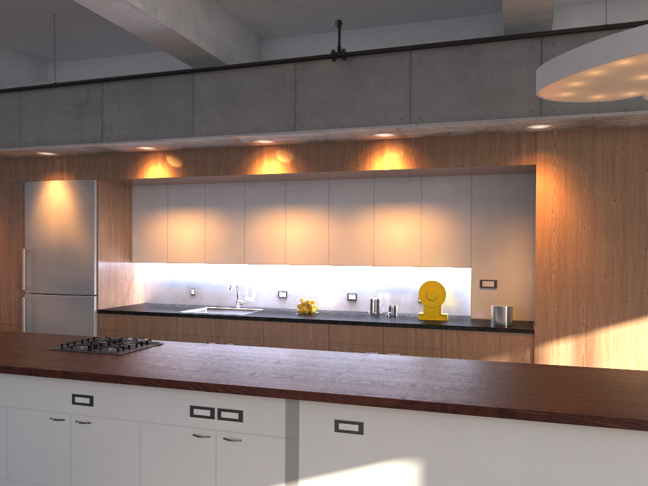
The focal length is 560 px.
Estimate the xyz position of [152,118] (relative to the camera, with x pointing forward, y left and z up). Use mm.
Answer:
(5241, 1825, 1278)

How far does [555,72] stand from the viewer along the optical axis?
3098 mm

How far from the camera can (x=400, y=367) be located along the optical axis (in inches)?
140

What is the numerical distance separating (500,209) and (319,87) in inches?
80.9

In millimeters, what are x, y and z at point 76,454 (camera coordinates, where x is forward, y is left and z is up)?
(3538, 1710, -1255)

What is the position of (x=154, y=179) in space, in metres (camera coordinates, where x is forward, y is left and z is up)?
(5.93, 2.04, 0.80)

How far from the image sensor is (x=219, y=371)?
3.41 meters

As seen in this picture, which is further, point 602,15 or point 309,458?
point 602,15

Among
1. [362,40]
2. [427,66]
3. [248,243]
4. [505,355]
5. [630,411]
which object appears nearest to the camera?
[630,411]

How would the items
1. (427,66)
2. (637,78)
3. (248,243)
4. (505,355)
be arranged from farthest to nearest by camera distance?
(248,243) → (505,355) → (427,66) → (637,78)

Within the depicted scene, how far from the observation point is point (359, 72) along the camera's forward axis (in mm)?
4659

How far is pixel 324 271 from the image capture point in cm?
611

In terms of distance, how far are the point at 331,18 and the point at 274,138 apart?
4.61 ft

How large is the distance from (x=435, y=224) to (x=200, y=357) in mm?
2704

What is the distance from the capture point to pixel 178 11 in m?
4.57

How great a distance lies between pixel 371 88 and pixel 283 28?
5.50 feet

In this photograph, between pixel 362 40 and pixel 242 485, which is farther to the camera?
pixel 362 40

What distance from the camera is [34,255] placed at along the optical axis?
20.4ft

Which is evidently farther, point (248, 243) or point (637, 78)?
point (248, 243)

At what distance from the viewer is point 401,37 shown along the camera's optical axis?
5615 mm

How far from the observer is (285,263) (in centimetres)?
599

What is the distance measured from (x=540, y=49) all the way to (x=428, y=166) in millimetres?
1303

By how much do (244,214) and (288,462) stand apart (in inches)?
138
